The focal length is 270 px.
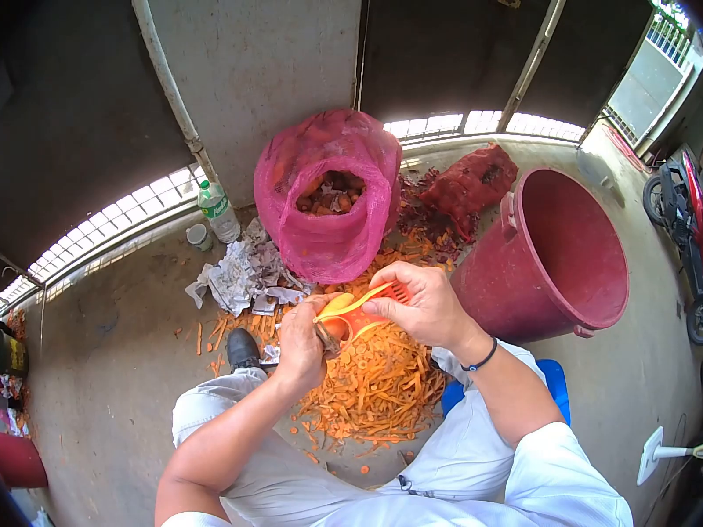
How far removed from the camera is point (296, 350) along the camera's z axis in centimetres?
28.9

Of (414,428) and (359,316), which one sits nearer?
(359,316)

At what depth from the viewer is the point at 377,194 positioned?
0.63m

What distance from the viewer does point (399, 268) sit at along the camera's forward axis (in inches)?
11.49

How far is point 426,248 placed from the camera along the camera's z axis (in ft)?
3.35

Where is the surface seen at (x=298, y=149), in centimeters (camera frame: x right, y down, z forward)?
(-15.0, -31.7, 69.7)

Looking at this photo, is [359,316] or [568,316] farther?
[568,316]

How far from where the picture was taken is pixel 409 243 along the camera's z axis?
1.03 metres

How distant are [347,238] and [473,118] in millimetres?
1111

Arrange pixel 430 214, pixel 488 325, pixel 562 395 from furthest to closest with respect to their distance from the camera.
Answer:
pixel 430 214
pixel 488 325
pixel 562 395

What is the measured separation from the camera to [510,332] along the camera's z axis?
0.63 metres

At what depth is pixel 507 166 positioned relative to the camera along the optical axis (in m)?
1.11

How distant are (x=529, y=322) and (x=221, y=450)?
662mm

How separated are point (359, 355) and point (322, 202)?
1.474 feet

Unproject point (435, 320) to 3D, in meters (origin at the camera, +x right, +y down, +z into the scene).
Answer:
(0.088, 0.060, 0.271)

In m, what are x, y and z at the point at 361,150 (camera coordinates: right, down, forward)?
(0.025, -0.290, 0.652)

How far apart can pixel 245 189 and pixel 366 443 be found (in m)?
1.02

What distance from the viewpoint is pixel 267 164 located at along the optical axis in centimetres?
67.5

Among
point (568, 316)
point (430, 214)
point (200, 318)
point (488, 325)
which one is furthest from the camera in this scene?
point (430, 214)

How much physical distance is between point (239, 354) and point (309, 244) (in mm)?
407

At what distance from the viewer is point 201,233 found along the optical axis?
0.90 meters

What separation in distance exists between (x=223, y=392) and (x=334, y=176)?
2.181ft

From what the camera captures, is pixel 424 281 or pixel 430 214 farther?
pixel 430 214
